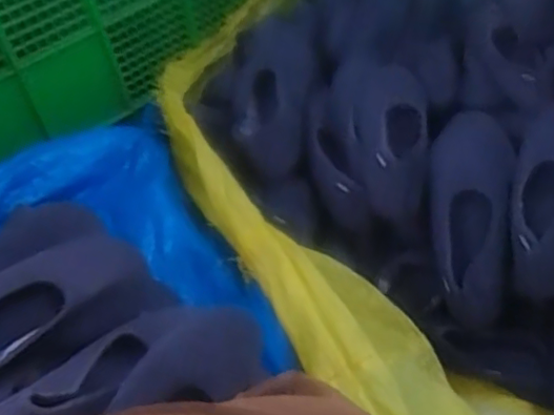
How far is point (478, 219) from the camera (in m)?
0.804
